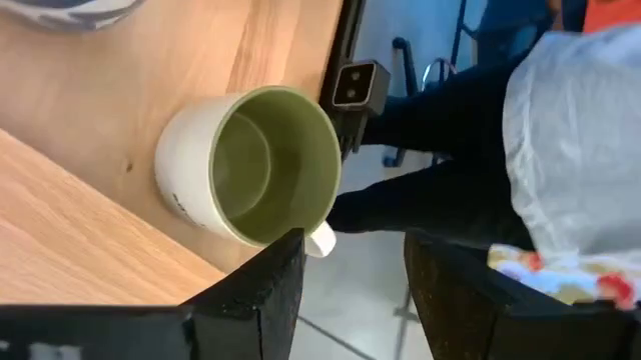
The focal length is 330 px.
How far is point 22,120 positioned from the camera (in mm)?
181

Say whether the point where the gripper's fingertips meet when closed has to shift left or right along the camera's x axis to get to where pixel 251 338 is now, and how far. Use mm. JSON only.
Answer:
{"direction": "left", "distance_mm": 22}

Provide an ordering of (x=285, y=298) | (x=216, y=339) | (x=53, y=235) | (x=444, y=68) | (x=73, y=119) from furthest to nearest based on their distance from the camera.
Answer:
(x=444, y=68)
(x=73, y=119)
(x=53, y=235)
(x=285, y=298)
(x=216, y=339)

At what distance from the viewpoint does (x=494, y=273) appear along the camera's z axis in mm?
73

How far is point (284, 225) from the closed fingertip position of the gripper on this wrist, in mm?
127

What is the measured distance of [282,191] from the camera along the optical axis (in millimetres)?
263

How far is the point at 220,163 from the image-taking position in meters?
0.26

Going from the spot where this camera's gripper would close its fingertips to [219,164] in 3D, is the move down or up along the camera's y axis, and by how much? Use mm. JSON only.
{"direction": "up", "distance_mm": 34}

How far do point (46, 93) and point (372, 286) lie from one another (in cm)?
154.5

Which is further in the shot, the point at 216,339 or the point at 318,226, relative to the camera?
the point at 318,226

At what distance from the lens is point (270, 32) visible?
289 millimetres

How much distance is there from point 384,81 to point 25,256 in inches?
11.31

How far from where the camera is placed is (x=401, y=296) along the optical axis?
175.1 cm

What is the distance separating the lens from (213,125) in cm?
17.1

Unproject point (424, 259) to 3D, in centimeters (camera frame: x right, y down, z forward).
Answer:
(2.7, 2.1, 8.8)

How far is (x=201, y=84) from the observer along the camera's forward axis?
250 mm

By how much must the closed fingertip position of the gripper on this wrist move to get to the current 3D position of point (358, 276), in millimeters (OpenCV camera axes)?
(151, 412, 1392)

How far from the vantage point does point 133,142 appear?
0.721 feet

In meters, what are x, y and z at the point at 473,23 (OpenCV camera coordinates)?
(1.016, -1.087, 2.179)

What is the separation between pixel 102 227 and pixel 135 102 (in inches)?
3.56

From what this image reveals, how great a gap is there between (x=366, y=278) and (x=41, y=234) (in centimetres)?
148.6

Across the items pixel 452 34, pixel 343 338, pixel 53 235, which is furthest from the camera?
pixel 452 34

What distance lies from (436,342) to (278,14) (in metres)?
0.29

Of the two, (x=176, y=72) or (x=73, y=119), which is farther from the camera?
(x=176, y=72)

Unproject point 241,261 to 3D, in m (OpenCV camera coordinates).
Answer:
(-0.072, 0.069, 0.285)

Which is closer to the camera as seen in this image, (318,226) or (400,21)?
(318,226)
